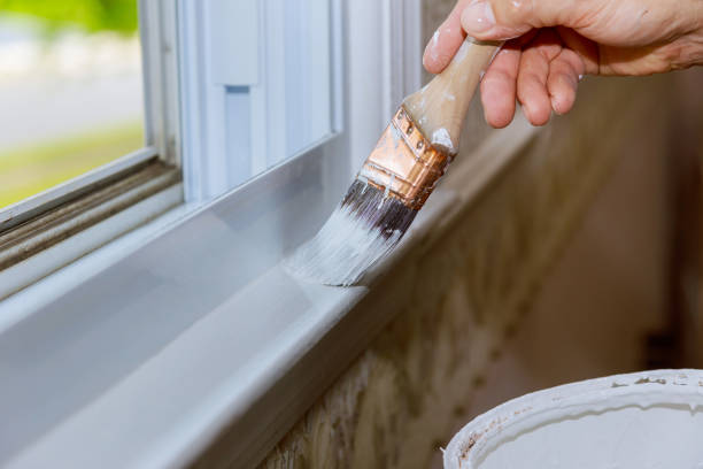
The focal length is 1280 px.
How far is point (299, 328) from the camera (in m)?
0.636
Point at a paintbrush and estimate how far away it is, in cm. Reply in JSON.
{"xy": [395, 174], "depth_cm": 62.6}
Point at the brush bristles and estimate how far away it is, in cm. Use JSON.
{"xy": [353, 237], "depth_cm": 63.8}
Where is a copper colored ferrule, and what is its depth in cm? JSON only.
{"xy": [404, 162], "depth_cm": 62.4}
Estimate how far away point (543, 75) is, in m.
0.747
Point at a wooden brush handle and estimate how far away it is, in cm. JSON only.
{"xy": [450, 94], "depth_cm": 63.5}
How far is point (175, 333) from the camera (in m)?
0.627
